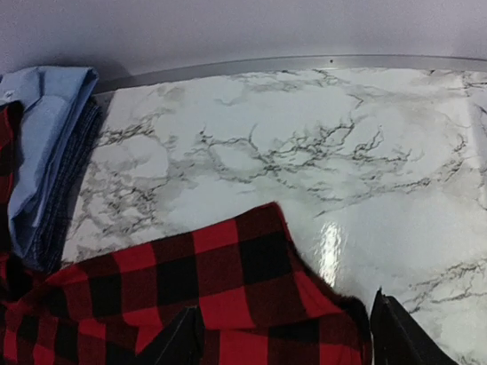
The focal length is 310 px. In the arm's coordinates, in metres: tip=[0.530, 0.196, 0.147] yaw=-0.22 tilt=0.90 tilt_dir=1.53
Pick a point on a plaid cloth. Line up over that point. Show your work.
Plaid cloth: at (48, 241)
Going straight down, the gripper lands at: (313, 309)
Offset right in the image ≈ -0.282 m
Offset up in the image ≈ 0.046 m
Image right, in the arm's axes = (cos(yaw), sin(yaw)) = (cos(-0.22), sin(-0.22)) = (0.976, -0.218)
Image up, in the arm's axes = (-sin(yaw), cos(yaw)) = (0.218, 0.976)
Move = offset right × image right + offset up × image up = -0.282 × (0.976, -0.218) + 0.046 × (0.218, 0.976) = (-0.265, 0.106) m
Target = tip + move = (0.530, 0.196) + (-0.265, 0.106) = (0.265, 0.302) m
Length of the move = √((-0.265)² + 0.106²) = 0.285 m
Lined up before the move (within 0.02 m)? 0.285 ≥ 0.02, so no
